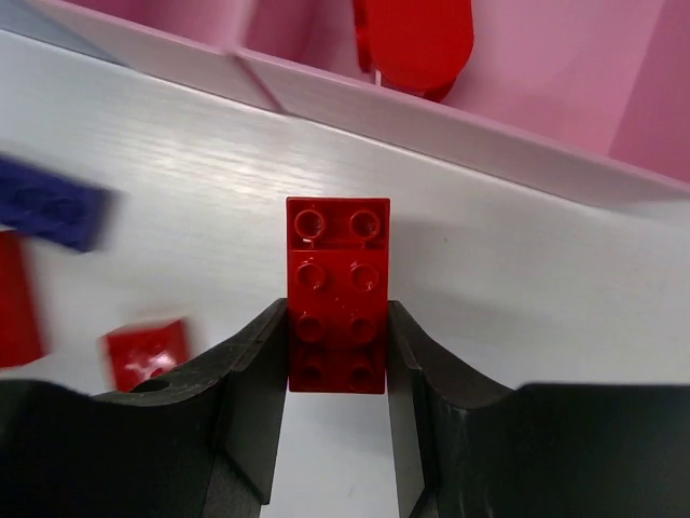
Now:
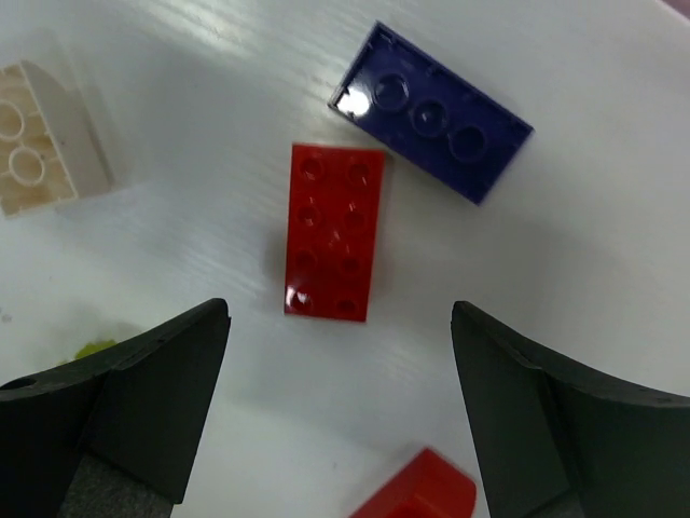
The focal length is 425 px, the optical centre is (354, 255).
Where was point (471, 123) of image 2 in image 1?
[52, 197]
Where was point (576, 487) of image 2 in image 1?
on the gripper
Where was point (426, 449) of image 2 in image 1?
hidden
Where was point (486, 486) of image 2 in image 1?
on the gripper
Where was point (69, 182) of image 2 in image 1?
out of view
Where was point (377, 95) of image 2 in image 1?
out of view
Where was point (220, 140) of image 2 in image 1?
out of view
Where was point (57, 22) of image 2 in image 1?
out of view
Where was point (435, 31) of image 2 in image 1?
[23, 140]
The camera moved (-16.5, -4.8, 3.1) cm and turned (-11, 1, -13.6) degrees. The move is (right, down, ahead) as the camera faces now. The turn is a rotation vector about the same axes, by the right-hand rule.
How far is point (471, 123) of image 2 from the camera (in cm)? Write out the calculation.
Same point in image 1: (52, 197)
Lens distortion: small
With the camera's turn undone = (52, 197) rotated by (11, -1, 13.6) degrees = (55, 32)
Shift in x = 55 − 471 = -416 px
Pixels from centre = 55 − 354 = -299 px
Depth = (focal length × move right − pixels from centre × move ahead) / shift = (425 × (-16.5) − (-299) × 3.1) / (-416) = (-7012.5 − (-926.9)) / (-416) = -6085.6 / (-416) = 14.6 cm
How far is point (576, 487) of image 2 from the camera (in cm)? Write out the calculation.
Same point in image 1: it moves with the camera, so can't triangulate
Estimated depth ≈ 6.7 cm
